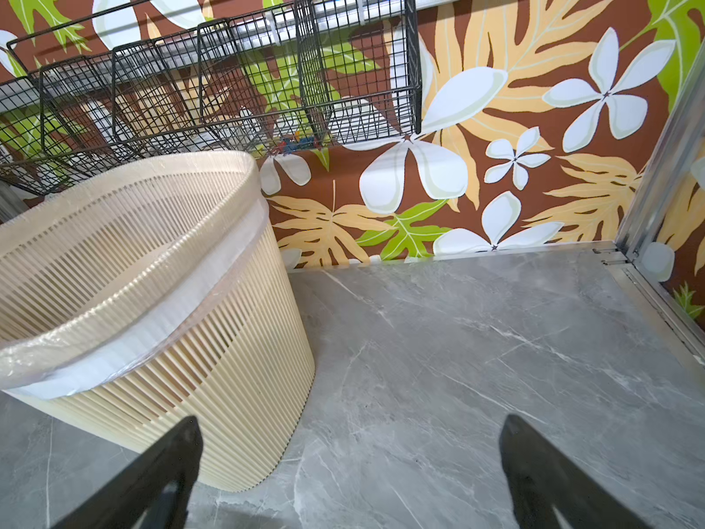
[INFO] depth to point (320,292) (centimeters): 57.1
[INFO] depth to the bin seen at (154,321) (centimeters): 18.5
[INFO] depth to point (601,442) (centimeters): 32.8
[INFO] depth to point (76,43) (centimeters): 42.5
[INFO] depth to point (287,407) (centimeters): 37.1
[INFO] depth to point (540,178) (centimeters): 49.8
